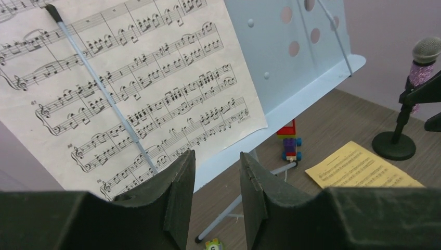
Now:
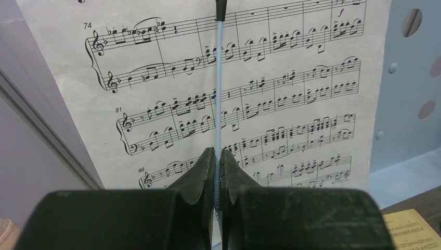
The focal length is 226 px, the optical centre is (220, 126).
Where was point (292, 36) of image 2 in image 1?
[152, 19]
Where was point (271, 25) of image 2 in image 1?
[133, 15]
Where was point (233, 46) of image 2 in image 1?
[109, 36]
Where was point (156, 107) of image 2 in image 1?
[65, 94]
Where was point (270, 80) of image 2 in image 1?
[149, 55]
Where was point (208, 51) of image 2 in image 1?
[90, 44]
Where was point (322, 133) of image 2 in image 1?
[211, 85]
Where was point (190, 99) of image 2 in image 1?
[90, 83]
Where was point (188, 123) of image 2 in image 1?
[96, 101]
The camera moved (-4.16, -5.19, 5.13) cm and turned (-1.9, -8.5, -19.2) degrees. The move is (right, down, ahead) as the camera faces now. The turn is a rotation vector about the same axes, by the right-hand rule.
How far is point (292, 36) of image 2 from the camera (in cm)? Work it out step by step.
Same point in image 1: (152, 19)
Lens distortion: small
Without the rotation = (152, 19) rotated by (1.9, 8.5, 19.2) degrees = (225, 1)
Disparity in x = 225 − 292 = -67 px
Pixels from centre = 225 − 220 = 5 px
Depth = (focal length × move right − pixels from centre × move ahead) / disparity = (226 × (-4.16) − 5 × 5.13) / (-67) = (-940.16 − 25.65) / (-67) = -965.81 / (-67) = 14.4 cm
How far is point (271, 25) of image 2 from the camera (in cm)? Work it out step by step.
Same point in image 1: (133, 15)
Lens distortion: small
Without the rotation = (133, 15) rotated by (1.9, 8.5, 19.2) degrees = (209, -7)
Disparity in x = 209 − 271 = -62 px
Pixels from centre = 209 − 220 = -11 px
Depth = (focal length × move right − pixels from centre × move ahead) / disparity = (226 × (-4.16) − (-11) × 5.13) / (-62) = (-940.16 − (-56.43)) / (-62) = -883.73 / (-62) = 14.3 cm
